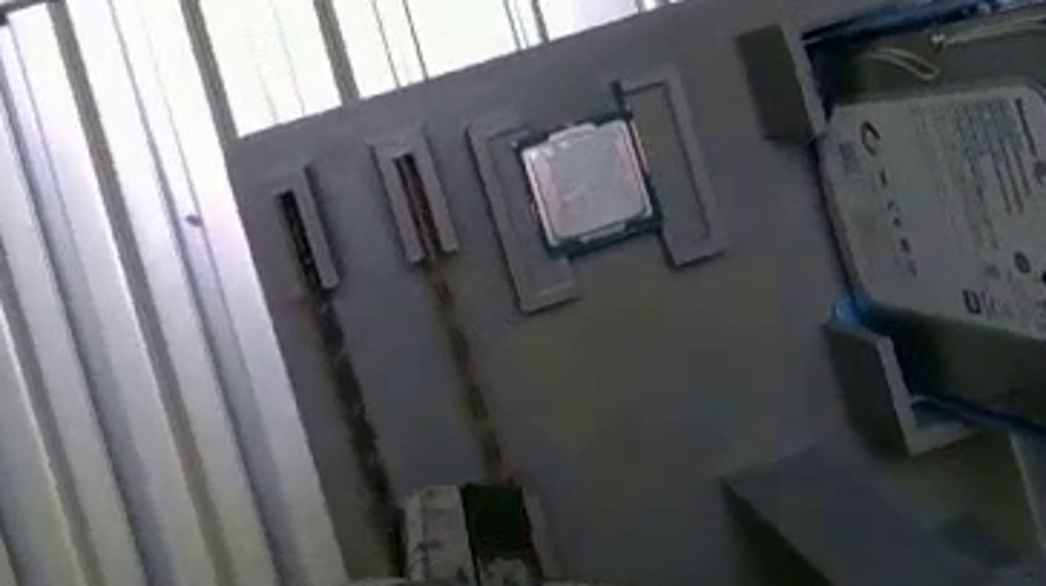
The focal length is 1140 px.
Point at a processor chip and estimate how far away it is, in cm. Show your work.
Location: (584, 176)
Opposite edges: (572, 128), (603, 239)
Size in the image = sqrt((603 - 572)^2 + (239 - 128)^2) = 115 px
Real size ≈ 3.4 cm
Depth = focal length * real size / size in the image = 1140 * 3.4 / 115 = 33.7 cm
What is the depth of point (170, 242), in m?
0.354
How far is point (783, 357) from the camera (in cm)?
34.9
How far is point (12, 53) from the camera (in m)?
0.355
